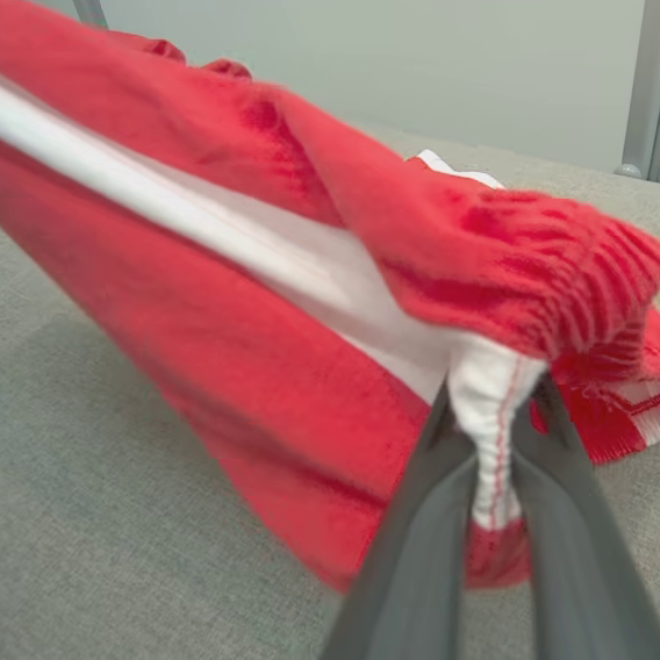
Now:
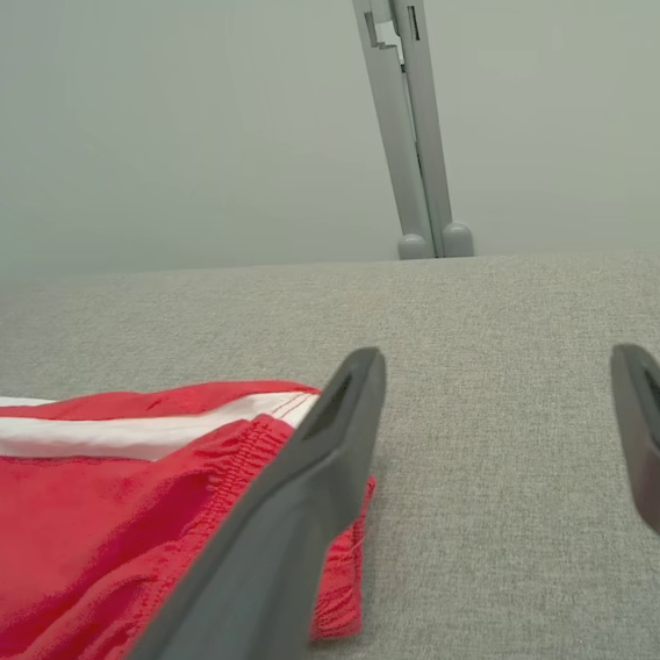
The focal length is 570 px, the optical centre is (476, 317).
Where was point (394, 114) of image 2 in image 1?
[656, 38]
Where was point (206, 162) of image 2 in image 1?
[461, 47]
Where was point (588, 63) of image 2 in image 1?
out of view
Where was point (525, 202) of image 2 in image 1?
out of view
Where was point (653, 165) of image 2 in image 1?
out of view
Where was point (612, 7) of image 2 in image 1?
out of view
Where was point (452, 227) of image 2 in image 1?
out of view
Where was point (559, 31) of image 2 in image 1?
out of view
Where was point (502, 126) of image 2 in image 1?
out of view
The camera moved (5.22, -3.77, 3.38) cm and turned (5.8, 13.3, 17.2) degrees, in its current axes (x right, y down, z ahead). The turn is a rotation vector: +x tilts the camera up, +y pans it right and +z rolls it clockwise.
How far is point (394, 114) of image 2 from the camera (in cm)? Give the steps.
Same point in image 1: (656, 38)
Lens distortion: small
Without the rotation = (656, 38) rotated by (-5.8, -13.3, -17.2) degrees = (441, 94)
Disparity in x = 441 − 394 = 47 px
Pixels from centre = 441 − 476 = -35 px
Depth = (focal length × move right − pixels from centre × move ahead) ÷ disparity = (570 × 5.22 − (-35) × 3.38) ÷ 47 = (2975.4 − (-118.3)) ÷ 47 = 3093.7 ÷ 47 = 65.8 cm
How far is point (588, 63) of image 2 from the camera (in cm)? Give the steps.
Same point in image 1: out of view, so can't triangulate
Depth by eye ≈ 61.5 cm
